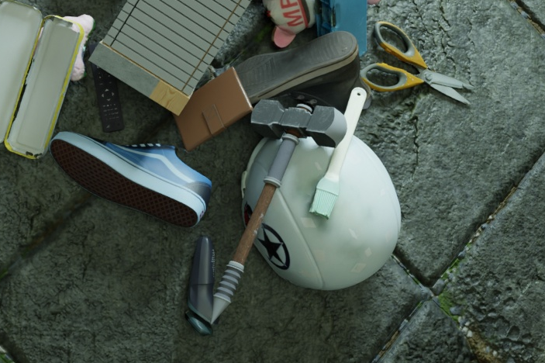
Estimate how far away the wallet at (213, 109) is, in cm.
107.2
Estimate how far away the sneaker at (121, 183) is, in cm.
105.2
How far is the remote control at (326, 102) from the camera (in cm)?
117.9
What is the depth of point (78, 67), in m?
1.025
